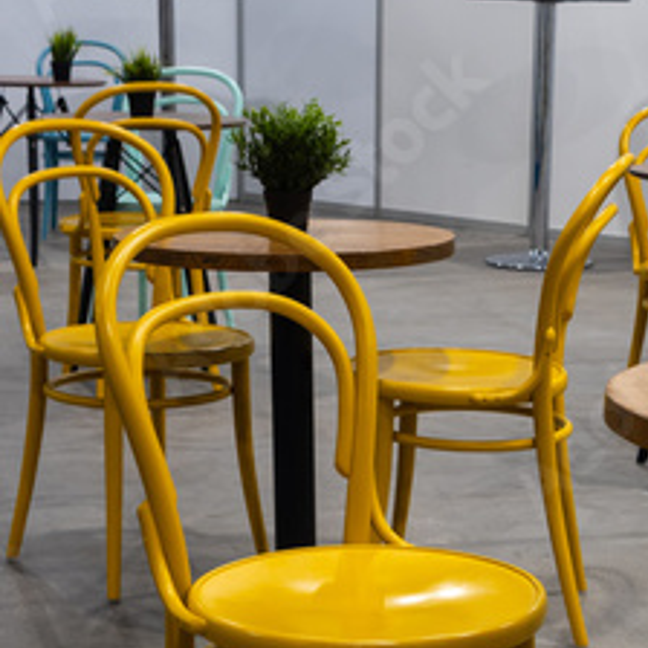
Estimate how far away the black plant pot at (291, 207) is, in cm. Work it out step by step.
Endpoints: (264, 201), (312, 201)
Actual size ≈ 8.7 cm
Apparent size = 312 - 264 = 48 px
Focal length ≈ 1790 px
Distance = focal length × actual size / apparent size = 1790 × 8.7 / 48 = 324.4 cm
